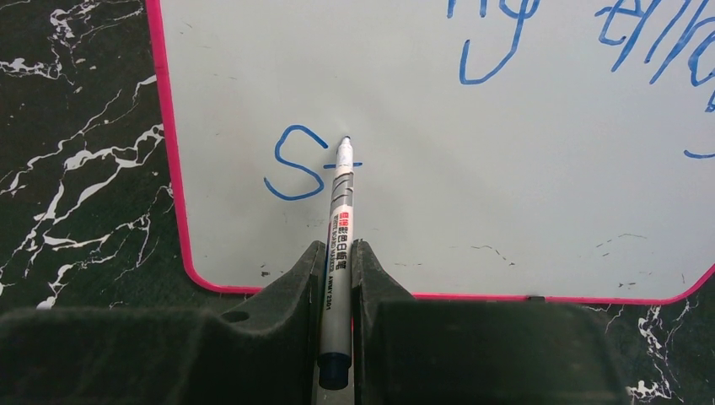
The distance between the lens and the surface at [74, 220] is 27.0 centimeters.
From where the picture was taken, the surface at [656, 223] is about 26.1 centimeters away.
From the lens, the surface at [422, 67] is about 18.4 centimeters away.
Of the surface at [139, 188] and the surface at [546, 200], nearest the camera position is the surface at [546, 200].
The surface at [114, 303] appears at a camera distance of 26.0 centimeters.
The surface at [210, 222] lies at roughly 22.6 centimeters from the camera.
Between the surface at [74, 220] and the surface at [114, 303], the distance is 7.0 centimeters.
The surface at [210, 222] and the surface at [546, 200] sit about 21.7 centimeters from each other.
